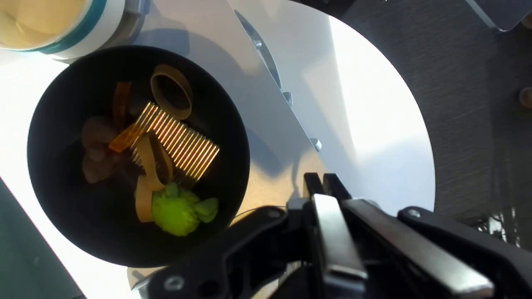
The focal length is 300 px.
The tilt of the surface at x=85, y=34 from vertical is 2°.
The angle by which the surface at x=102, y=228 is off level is 70°.
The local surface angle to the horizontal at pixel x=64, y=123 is 66°.
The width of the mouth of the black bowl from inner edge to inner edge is 15.7 cm.
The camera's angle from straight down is 6°.
